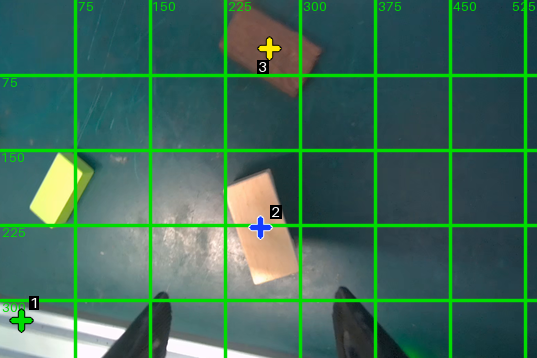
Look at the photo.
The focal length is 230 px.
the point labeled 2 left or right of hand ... right
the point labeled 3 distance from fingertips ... 13 centimeters
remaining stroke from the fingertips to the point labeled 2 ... 5 centimeters
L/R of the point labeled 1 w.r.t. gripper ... left
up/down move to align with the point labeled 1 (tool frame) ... down by 12 centimeters
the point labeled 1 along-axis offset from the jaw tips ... 7 centimeters
